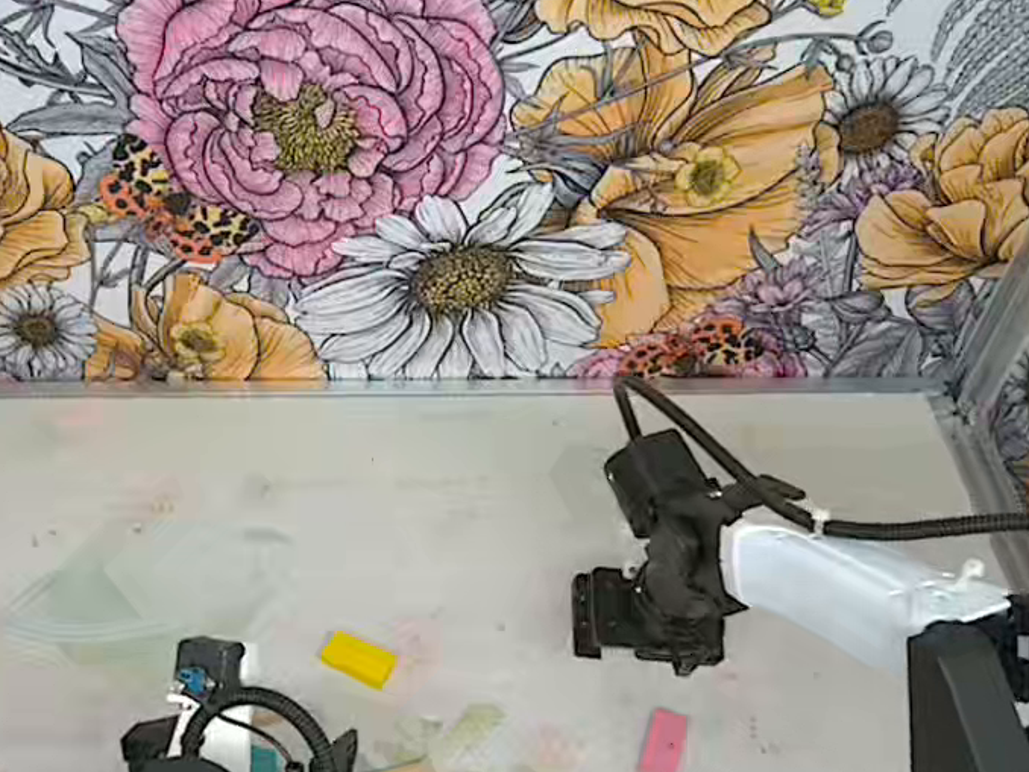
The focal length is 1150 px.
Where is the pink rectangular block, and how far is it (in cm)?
(660, 753), 96.4 cm
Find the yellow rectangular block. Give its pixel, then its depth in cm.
(365, 662), 102.1 cm
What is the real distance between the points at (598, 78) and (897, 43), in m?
0.253
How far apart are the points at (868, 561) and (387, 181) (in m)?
0.617
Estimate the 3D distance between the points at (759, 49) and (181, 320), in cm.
61.3
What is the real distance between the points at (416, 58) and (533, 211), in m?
0.194
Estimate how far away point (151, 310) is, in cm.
119.9
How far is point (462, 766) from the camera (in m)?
0.965
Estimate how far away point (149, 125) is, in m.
1.035
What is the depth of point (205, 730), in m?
0.623
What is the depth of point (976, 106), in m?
1.031
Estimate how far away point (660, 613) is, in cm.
84.7
